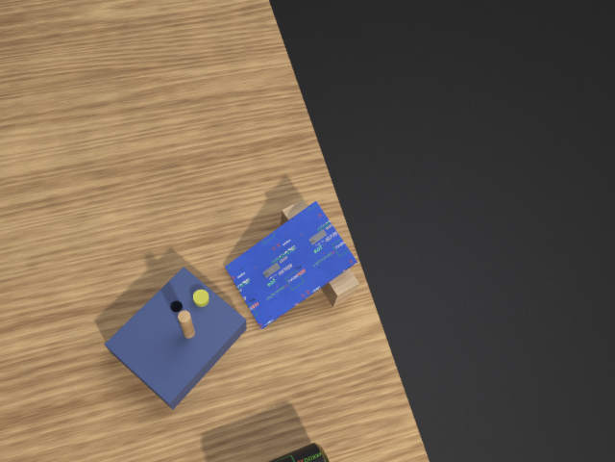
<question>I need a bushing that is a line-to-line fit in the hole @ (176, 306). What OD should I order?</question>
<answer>15 mm</answer>
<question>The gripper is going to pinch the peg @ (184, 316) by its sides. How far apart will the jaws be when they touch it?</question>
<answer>14 mm</answer>
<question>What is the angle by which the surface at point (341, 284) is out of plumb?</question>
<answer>90 degrees</answer>
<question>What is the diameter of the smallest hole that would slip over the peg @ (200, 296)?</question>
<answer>19 mm</answer>
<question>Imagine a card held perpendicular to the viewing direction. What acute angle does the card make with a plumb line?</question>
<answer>63 degrees</answer>
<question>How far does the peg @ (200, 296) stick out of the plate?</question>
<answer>10 mm</answer>
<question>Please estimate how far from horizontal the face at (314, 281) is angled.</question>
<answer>25 degrees</answer>
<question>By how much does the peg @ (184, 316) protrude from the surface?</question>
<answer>63 mm</answer>
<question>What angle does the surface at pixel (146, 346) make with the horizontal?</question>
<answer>0 degrees</answer>
